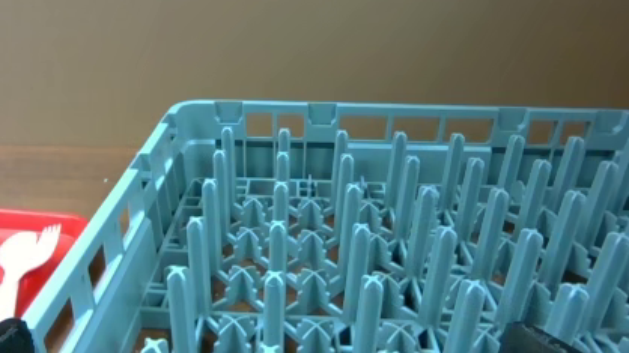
What is the distance between the camera and the spot at pixel x=179, y=271?

0.252 meters

What's the depth of the spot at pixel x=507, y=314 in this frame?

0.342 meters

Distance from the spot at pixel x=18, y=104 to the spot at pixel x=425, y=152?

0.495 meters

In the actual world, the spot at pixel x=220, y=96 is how far from the spot at pixel x=9, y=230?

0.278 meters

Which one is less deep in the scene, the spot at pixel x=425, y=152 or the spot at pixel x=568, y=292?

The spot at pixel x=568, y=292

